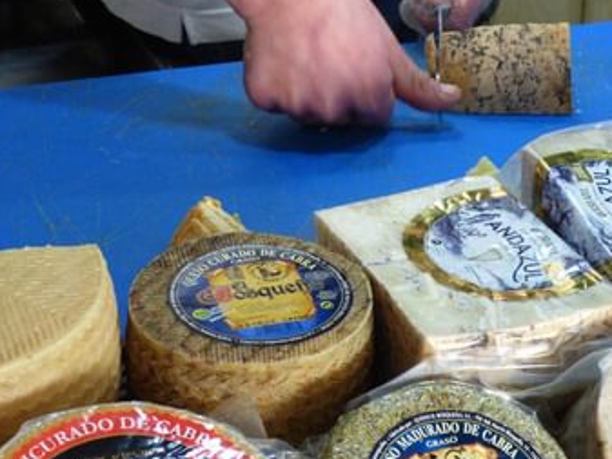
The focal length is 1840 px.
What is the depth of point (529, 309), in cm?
88.4
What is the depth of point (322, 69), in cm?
134.9
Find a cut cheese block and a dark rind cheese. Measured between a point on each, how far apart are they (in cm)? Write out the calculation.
Cut cheese block: pixel (471, 278), depth ≈ 90.3 cm
Dark rind cheese: pixel (267, 338), depth ≈ 85.9 cm
Difference in the image plane ≈ 10.3 cm
Depth difference = 90.3 - 85.9 = 4.4 cm
Total distance = √(difference in the image plane² + depth difference²) = √(10.3² + 4.4²) = 11.2 cm
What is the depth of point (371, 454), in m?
0.813
